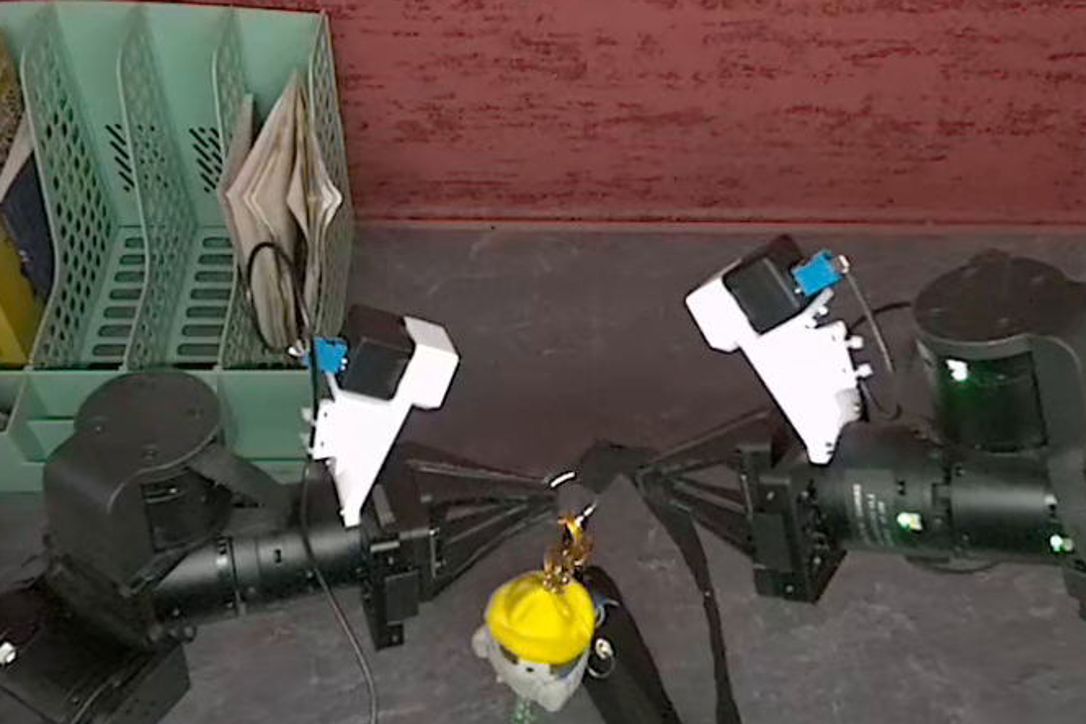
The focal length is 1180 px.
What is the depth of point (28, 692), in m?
0.462
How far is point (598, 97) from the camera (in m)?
1.142
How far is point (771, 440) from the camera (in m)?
0.512
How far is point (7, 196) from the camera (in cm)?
99.7
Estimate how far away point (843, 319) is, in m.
0.507
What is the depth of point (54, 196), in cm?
106.6
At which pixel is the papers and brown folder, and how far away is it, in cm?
(281, 198), 94.1 cm
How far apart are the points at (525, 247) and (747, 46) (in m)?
0.304
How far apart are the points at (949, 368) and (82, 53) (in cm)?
87.6
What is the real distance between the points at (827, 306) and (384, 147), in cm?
76.7
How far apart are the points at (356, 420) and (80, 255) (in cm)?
71.2
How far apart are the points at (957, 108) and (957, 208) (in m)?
0.142
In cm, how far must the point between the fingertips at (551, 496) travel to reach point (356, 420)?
11.9
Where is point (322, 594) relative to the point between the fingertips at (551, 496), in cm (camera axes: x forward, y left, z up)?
-4.6, 10.5, -3.9
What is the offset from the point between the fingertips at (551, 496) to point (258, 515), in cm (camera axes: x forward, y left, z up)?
-6.0, 13.1, -0.1
